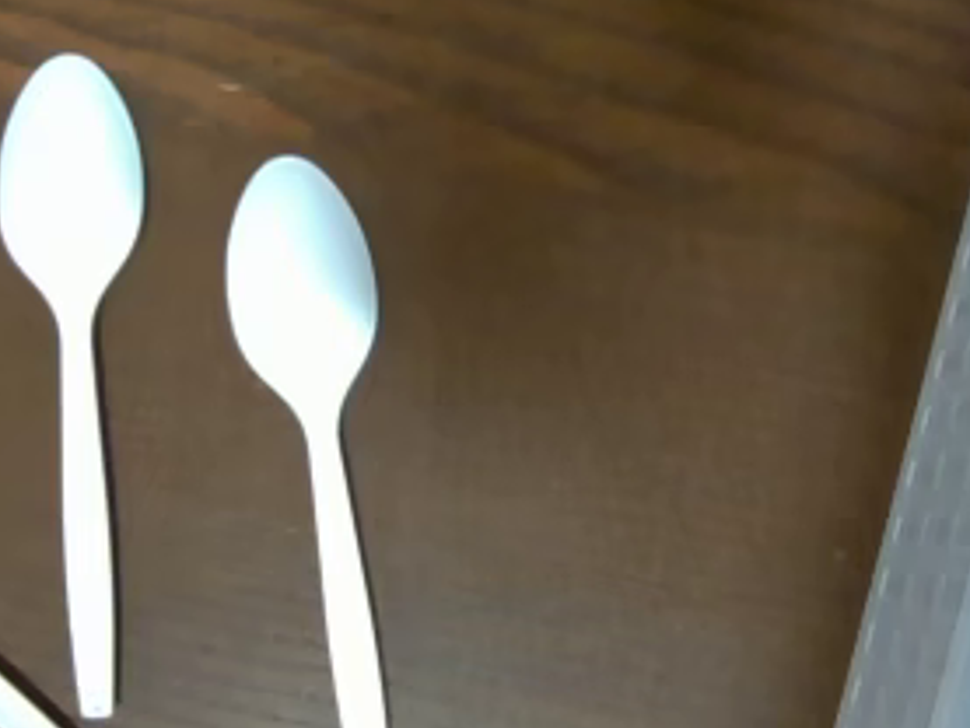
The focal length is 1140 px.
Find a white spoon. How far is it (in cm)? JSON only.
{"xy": [71, 176], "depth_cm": 28.5}
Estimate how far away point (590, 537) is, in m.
0.288
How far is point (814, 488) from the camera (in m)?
0.286
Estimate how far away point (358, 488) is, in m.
0.289
